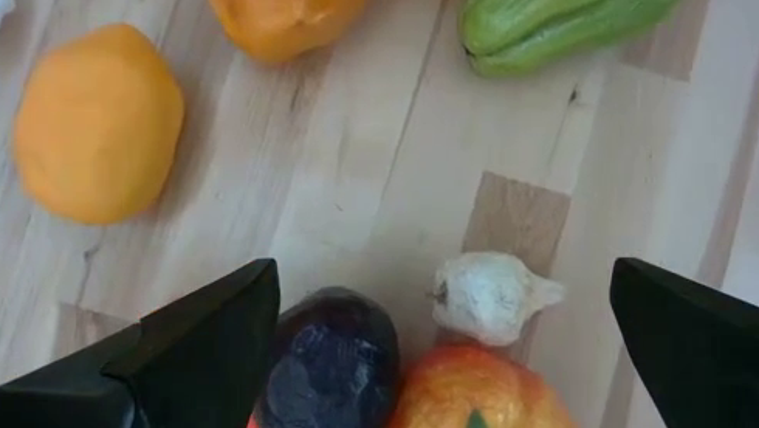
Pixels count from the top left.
A lid slides in horizontally and hides the dark purple fruit at pixel column 329, row 376 only after hiding the knobbly white garlic at pixel column 490, row 298. From which side of the image does it enter: right or left?
right
Is the list [the knobbly white garlic at pixel column 490, row 298, the dark purple fruit at pixel column 329, row 376] already sorted by image x from largest to smallest, with x growing rightward?
yes
Picture a shutter sliding down over the image from the top. Which gets covered first: the orange-red tomato at pixel column 480, row 417 or the knobbly white garlic at pixel column 490, row 298?
the knobbly white garlic
Discarding the one that sits higher in the picture, which of the dark purple fruit at pixel column 329, row 376 or the knobbly white garlic at pixel column 490, row 298 is kept?
the dark purple fruit
